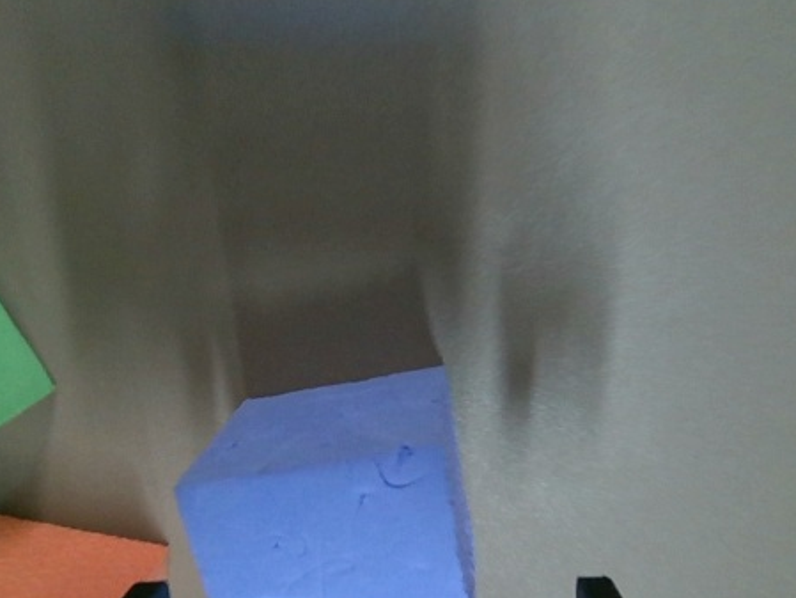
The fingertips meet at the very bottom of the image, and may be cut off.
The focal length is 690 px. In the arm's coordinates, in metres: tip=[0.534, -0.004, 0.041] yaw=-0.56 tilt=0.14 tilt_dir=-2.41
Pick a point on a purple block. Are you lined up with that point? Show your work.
Purple block: pixel (323, 508)
Where the gripper would land: (375, 588)
Error right in the image ≈ -0.010 m
Error up in the image ≈ 0.026 m
Image right, in the arm's axes = (cos(yaw), sin(yaw)) = (cos(-0.56), sin(-0.56)) = (0.847, -0.531)
Image up, in the arm's axes = (-sin(yaw), cos(yaw)) = (0.531, 0.847)
Move = error right × image right + error up × image up = -0.010 × (0.847, -0.531) + 0.026 × (0.531, 0.847) = (0.005, 0.027) m
Goal = tip + move = (0.534, -0.004) + (0.005, 0.027) = (0.539, 0.023) m
Length of the move = √(0.005² + 0.027²) = 0.027 m
Lined up (within 0.02 m)? 0.027 ≥ 0.02, so no
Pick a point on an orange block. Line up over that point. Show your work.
Orange block: pixel (20, 591)
Where the gripper would land: (375, 588)
Error right in the image ≈ -0.101 m
Error up in the image ≈ -0.016 m
Image right, in the arm's axes = (cos(yaw), sin(yaw)) = (cos(-0.56), sin(-0.56)) = (0.847, -0.531)
Image up, in the arm's axes = (-sin(yaw), cos(yaw)) = (0.531, 0.847)
Move = error right × image right + error up × image up = -0.101 × (0.847, -0.531) + (-0.016) × (0.531, 0.847) = (-0.094, 0.040) m
Goal = tip + move = (0.534, -0.004) + (-0.094, 0.040) = (0.440, 0.036) m
Length of the move = √((-0.094)² + 0.040²) = 0.102 m
Already lined up (within 0.02 m)? 0.102 ≥ 0.02, so no
